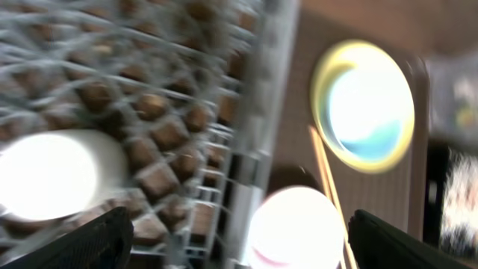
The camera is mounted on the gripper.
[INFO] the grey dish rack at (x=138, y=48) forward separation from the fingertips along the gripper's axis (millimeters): 215
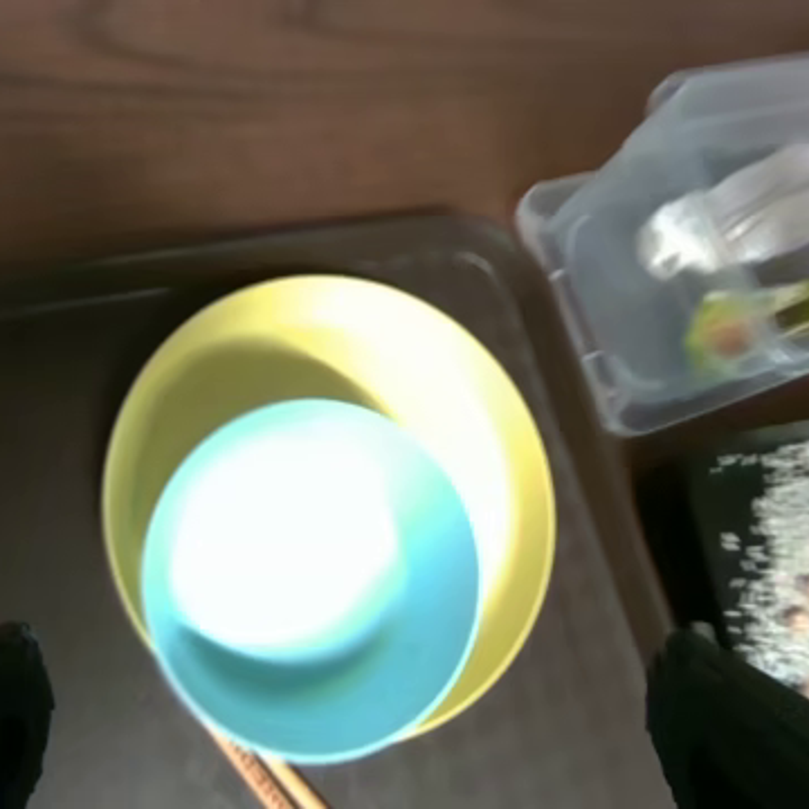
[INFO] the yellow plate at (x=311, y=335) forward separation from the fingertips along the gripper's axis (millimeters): 229
